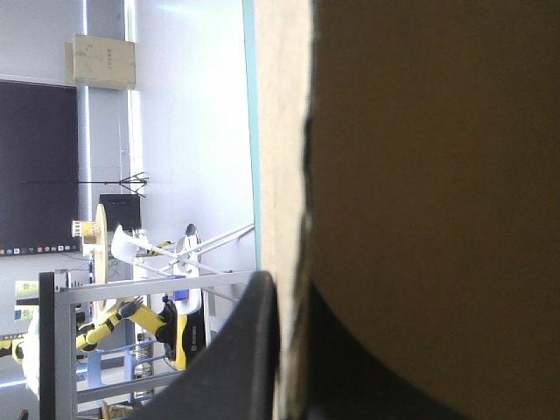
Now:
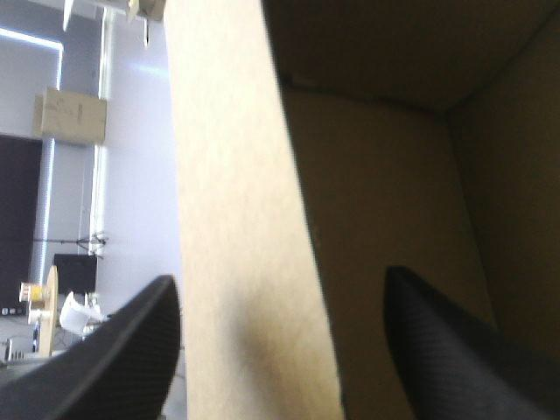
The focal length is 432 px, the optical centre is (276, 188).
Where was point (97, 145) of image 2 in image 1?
[129, 89]
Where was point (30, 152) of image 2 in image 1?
[65, 100]
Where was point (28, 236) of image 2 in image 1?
[73, 179]
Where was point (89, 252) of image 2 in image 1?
[132, 191]
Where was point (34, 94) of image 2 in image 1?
[63, 39]
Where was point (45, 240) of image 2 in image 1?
[89, 182]
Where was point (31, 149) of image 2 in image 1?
[66, 96]
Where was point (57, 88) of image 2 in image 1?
[84, 33]
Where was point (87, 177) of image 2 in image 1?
[123, 120]
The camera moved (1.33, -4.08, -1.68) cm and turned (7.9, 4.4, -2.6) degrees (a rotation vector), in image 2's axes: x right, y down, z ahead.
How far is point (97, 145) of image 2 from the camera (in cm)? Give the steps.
Same point in image 1: (129, 89)
Lens distortion: small
Corrected for the turn = (129, 89) rotated by (-7.9, -4.4, 2.6) degrees = (98, 141)
Disparity in y = 141 - 145 = -4 px, too small to triangulate
Depth by eye ≈ 374.4 cm
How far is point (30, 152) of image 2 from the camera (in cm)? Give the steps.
Same point in image 1: (65, 100)
Lens distortion: small
Corrected for the turn = (65, 100) rotated by (-7.9, -4.4, 2.6) degrees = (30, 148)
Disparity in y = 148 - 152 = -4 px, too small to triangulate
Depth by eye ≈ 348.5 cm
